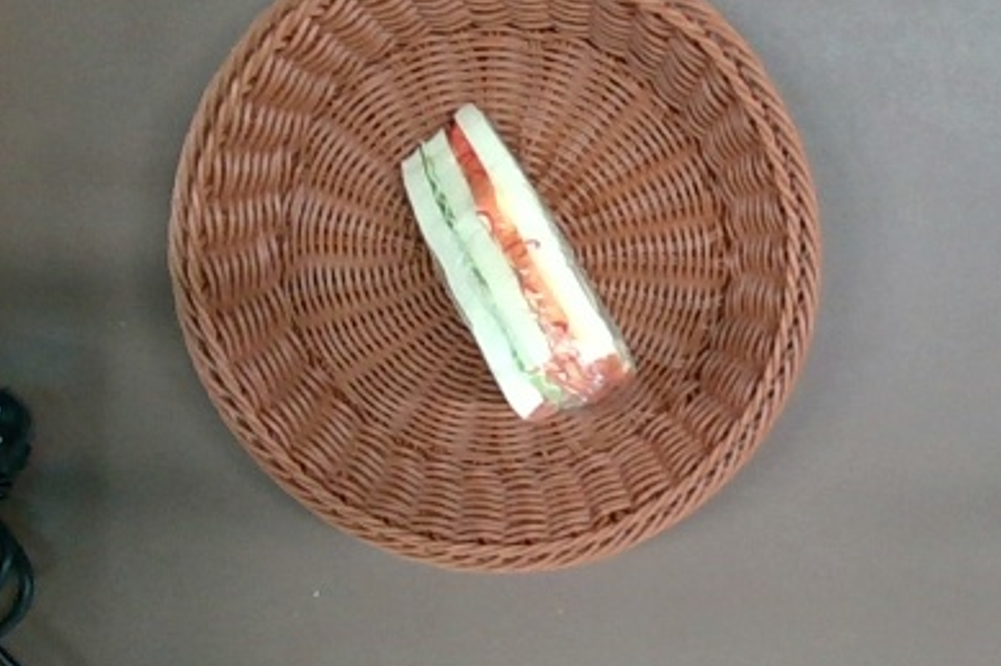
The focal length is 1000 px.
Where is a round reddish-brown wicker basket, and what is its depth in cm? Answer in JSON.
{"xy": [284, 160], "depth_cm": 47.2}
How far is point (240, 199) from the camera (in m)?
0.46
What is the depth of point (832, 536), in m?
0.55
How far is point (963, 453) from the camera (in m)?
0.54
